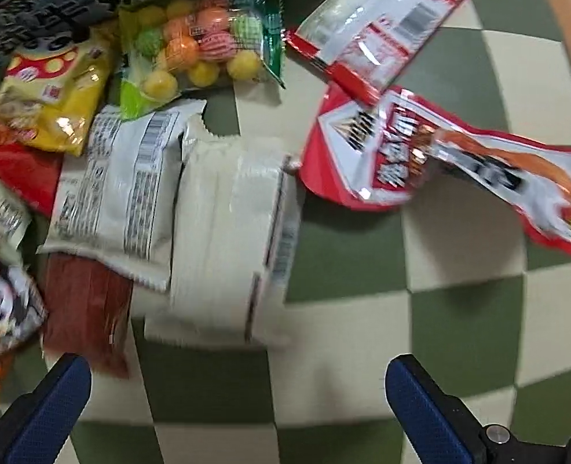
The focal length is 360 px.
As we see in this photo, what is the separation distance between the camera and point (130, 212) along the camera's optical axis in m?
0.177

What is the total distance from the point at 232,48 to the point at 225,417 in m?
0.211

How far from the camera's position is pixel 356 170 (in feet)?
0.565

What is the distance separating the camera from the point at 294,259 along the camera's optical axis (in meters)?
0.187

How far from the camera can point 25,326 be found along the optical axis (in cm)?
18.4

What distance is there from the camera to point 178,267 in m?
0.177

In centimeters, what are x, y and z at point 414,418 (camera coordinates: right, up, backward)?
(4.0, -5.4, -9.1)

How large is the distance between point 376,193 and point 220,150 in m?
0.081

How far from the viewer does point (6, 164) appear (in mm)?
175

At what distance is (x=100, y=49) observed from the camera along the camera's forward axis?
0.176 meters

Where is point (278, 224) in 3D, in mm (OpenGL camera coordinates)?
(-3, 4, -177)

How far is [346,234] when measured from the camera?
18.6cm

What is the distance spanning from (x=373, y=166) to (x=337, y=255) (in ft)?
0.162

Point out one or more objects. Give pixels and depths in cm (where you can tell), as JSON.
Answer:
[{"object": "red-and-white packet", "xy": [460, 167]}, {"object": "clear red-trimmed pouch", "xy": [390, 17]}, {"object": "green-and-cream checkered table", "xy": [344, 278], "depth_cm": 18.7}, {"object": "white packet", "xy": [233, 238], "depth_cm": 17.1}]

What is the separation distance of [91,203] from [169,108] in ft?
0.227
